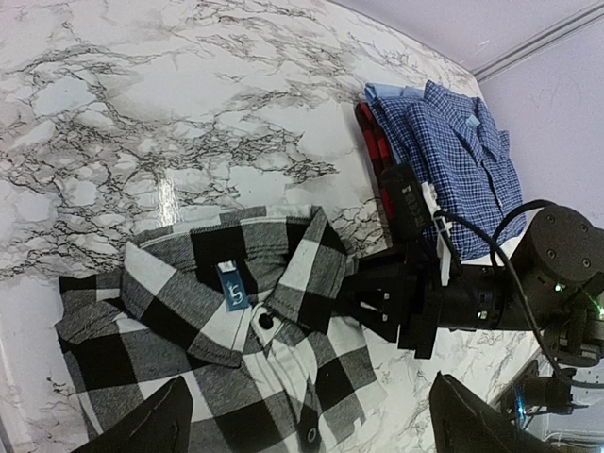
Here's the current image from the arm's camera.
What's the distance from my viewpoint to the point at <209, 142>? Round it. 28cm.
Depth reading at the point at <526, 248>? Round it. 18cm.
Quick sanity check: the point at <49, 323> more than 30cm out from the camera? Return a boolean. False
From where this photo was taken, how far away is the point at <548, 77>? Round it. 58cm.
Report the point-to-point distance between the point at <431, 319> and the point at <209, 142>. Round it. 24cm.
